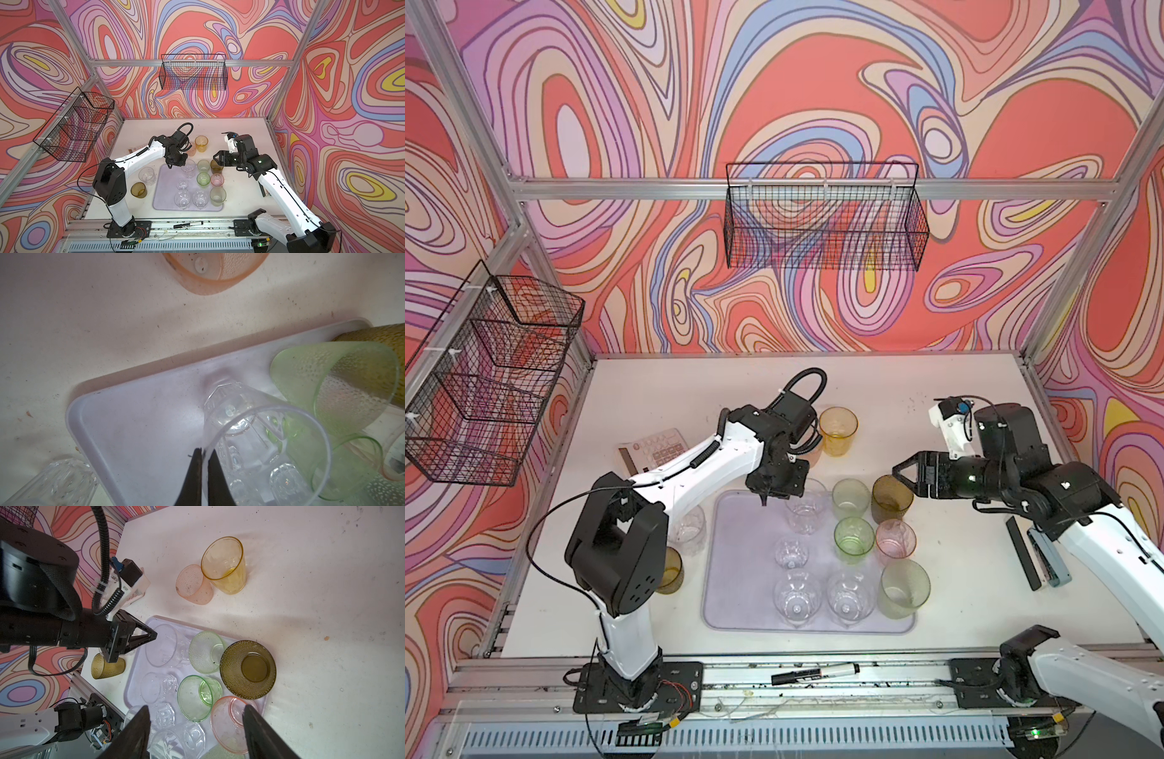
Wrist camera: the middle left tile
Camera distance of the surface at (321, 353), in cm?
Its depth is about 11.2 cm.
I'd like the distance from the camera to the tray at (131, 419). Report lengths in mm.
Its depth is about 173 mm.
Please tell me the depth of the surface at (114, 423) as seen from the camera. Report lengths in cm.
Roughly 17.2 cm from the viewpoint.
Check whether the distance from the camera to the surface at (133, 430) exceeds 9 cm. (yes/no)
Yes
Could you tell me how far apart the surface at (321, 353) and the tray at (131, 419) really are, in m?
approx 0.203 m
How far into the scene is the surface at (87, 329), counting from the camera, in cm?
That's 14.3 cm.
